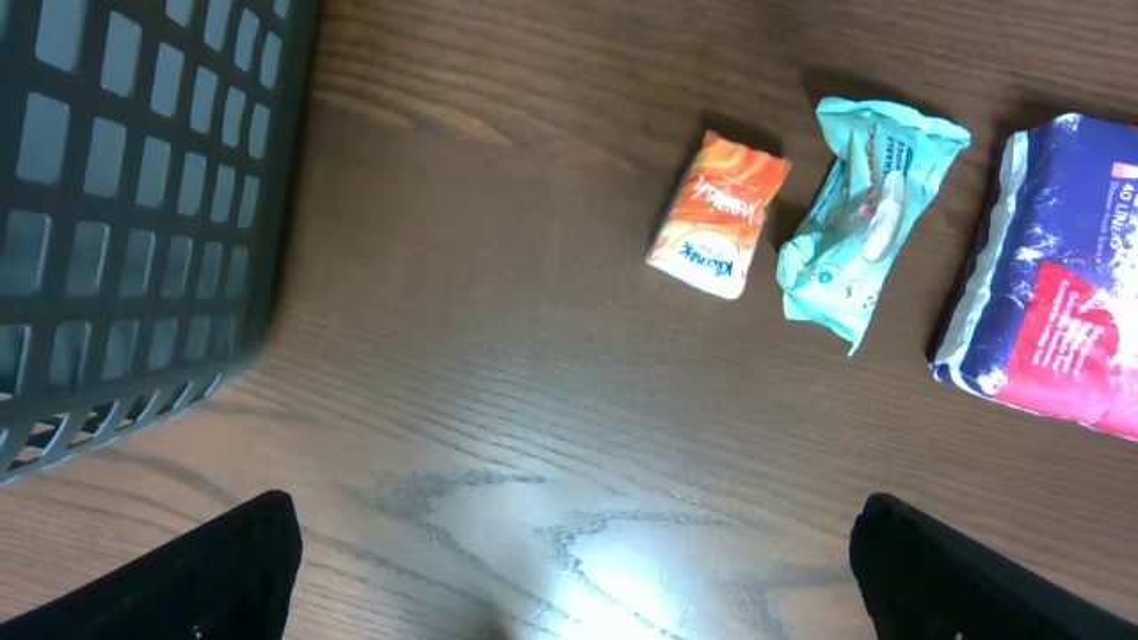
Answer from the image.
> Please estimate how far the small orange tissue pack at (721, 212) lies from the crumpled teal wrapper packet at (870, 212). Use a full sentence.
A string stretched from the small orange tissue pack to the crumpled teal wrapper packet would measure 7 centimeters.
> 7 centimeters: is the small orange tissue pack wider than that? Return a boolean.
false
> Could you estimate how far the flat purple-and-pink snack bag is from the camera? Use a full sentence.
The picture puts the flat purple-and-pink snack bag at a depth of 25 centimeters.
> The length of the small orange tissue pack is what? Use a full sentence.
The object referred to as the small orange tissue pack is roughly 7 centimeters long.
